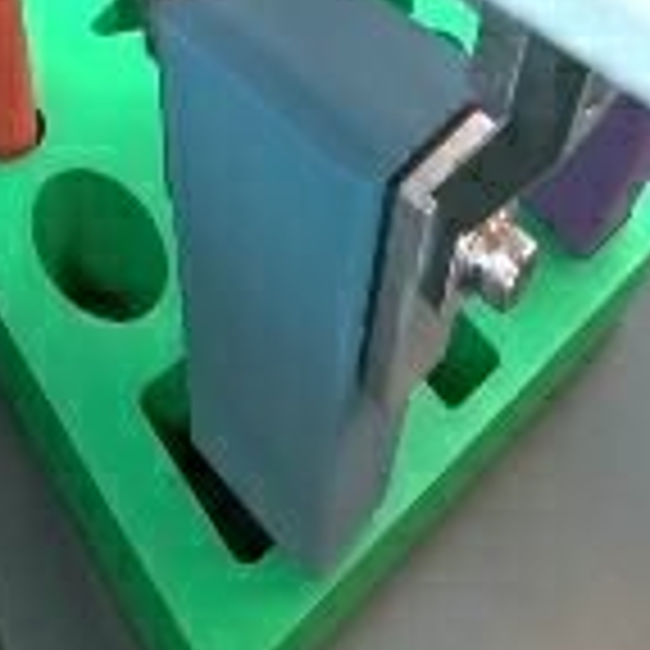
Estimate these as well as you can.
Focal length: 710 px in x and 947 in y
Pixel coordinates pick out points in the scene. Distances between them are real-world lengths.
the spot at pixel x=638, y=306 ↔ the spot at pixel x=134, y=593 distance: 24.6 centimeters.
camera range to the green board at pixel x=265, y=625: 18.1 centimeters.
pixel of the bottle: No bottle visible.
range to the spot at pixel x=75, y=229: 25.9 centimeters.
